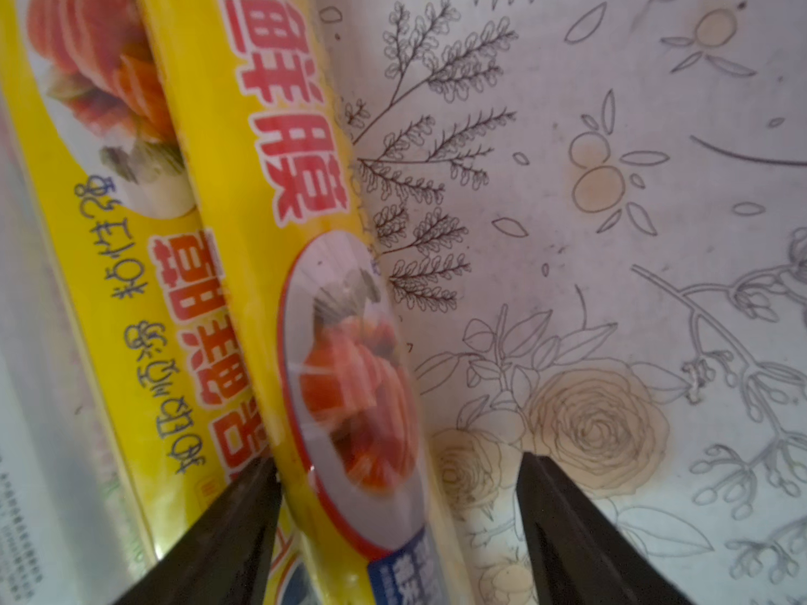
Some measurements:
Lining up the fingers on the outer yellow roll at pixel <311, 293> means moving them two centimetres to the left and five centimetres up.
